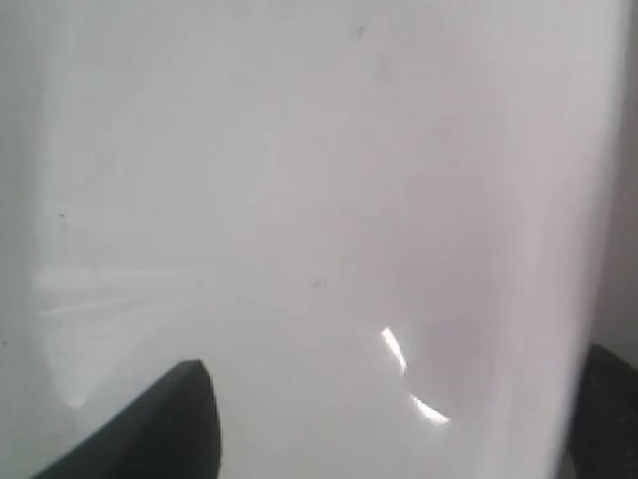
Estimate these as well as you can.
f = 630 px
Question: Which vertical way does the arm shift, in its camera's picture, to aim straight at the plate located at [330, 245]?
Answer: up

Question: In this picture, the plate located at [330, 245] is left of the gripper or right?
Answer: left

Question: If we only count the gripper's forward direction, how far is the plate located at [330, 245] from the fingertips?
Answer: 2 inches

